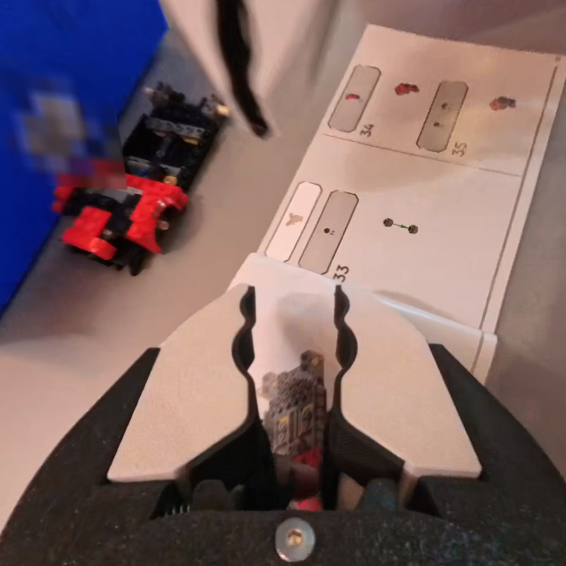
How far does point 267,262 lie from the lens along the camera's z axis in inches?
7.37

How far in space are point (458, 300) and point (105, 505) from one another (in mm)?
159

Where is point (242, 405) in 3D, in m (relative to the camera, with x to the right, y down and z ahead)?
(-0.009, 0.029, 0.074)

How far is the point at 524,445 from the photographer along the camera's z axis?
0.203 ft

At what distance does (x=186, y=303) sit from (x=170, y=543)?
14.7cm

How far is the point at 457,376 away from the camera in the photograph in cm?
7.9

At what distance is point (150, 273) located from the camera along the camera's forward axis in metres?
0.199

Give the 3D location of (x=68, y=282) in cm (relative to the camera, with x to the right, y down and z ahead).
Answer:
(-13.0, 0.1, 20.8)

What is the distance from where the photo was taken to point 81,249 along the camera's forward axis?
0.195m

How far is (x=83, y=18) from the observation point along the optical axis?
0.679 feet

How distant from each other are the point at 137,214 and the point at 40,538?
0.155m

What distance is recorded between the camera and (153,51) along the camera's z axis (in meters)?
0.266

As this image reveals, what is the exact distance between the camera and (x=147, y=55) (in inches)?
10.31

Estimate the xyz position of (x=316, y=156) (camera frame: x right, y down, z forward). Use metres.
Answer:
(0.021, -0.076, 0.210)

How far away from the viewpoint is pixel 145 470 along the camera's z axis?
0.062 m
